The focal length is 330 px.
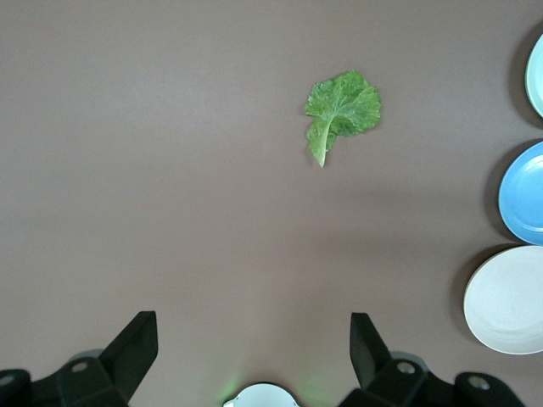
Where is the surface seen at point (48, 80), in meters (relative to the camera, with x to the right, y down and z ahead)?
(-0.423, -0.237, 0.612)

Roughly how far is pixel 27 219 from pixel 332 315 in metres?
0.658

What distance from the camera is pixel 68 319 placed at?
2.334 feet

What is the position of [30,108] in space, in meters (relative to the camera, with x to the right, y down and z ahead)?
(-0.466, -0.190, 0.624)

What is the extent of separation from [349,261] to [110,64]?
58.5cm

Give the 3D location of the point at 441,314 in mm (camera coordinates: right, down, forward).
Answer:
(340, 218, 663)

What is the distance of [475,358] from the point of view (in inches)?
26.72

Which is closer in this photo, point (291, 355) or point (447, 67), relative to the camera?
point (447, 67)

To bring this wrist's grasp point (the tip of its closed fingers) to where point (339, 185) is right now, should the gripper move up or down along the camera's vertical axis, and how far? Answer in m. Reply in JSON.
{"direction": "up", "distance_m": 0.104}

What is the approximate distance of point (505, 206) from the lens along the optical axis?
59.8cm

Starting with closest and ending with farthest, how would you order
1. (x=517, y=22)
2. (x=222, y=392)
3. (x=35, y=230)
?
1. (x=517, y=22)
2. (x=35, y=230)
3. (x=222, y=392)

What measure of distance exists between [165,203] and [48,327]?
40.1cm

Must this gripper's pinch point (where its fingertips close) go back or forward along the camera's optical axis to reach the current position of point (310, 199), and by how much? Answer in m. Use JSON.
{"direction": "forward", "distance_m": 0.467}

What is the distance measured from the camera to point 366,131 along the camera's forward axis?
1.969 ft

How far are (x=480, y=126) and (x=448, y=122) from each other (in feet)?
0.191

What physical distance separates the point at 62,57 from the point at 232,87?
0.322 metres

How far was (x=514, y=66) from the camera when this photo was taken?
565mm

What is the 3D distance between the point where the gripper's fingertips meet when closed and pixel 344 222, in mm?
495

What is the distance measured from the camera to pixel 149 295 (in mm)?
690

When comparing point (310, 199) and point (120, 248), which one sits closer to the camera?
point (310, 199)

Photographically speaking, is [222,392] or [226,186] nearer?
[226,186]

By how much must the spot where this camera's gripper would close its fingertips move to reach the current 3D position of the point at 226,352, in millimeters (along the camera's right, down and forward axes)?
(-93, 251, 543)

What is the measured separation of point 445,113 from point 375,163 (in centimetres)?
14.9

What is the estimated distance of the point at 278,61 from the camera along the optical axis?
58.4 cm

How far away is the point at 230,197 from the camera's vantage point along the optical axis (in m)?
0.639

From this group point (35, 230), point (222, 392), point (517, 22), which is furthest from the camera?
point (222, 392)

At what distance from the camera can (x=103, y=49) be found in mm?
596
